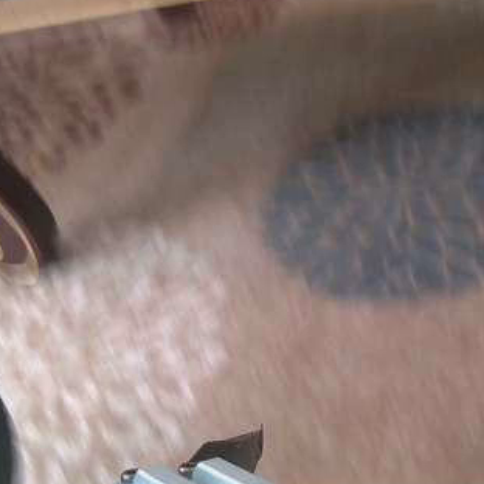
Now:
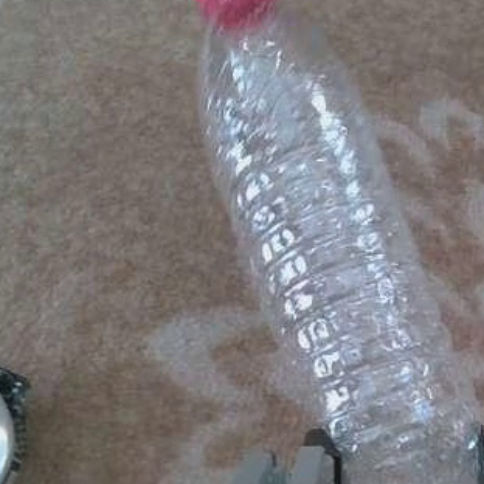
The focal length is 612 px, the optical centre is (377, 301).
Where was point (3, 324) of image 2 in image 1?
out of view
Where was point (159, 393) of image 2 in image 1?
out of view
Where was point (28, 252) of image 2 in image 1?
out of view
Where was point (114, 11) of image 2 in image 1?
[330, 467]
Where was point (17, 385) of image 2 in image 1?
out of view
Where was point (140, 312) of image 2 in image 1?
out of view
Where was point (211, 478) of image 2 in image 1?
out of view
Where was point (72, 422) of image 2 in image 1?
out of view
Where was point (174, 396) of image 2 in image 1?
out of view
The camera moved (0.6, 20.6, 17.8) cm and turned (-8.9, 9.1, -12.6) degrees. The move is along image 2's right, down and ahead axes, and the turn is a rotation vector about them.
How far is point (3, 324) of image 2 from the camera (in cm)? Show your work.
In image 1: out of view, so can't triangulate
Depth ≈ 24.5 cm
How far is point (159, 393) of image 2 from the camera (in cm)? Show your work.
In image 1: out of view, so can't triangulate
Depth ≈ 23.9 cm
